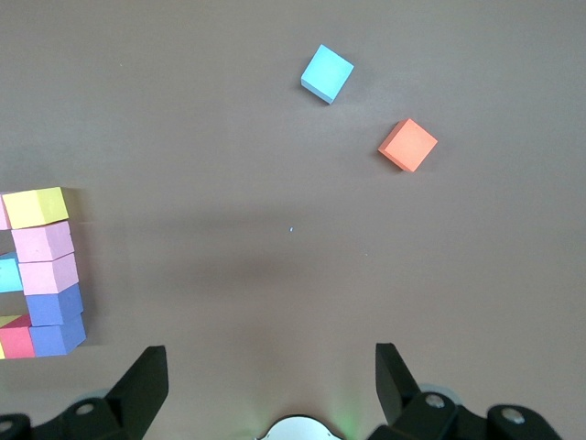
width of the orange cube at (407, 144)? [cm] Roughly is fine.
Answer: roughly 7 centimeters
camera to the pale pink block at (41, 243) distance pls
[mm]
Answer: roughly 612 millimeters
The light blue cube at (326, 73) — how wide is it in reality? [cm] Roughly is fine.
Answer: roughly 6 centimeters
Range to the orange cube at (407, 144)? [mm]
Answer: roughly 559 millimeters
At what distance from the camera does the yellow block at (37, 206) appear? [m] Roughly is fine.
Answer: roughly 0.60 meters
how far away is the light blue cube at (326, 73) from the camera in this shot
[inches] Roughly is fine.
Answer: roughly 21 inches
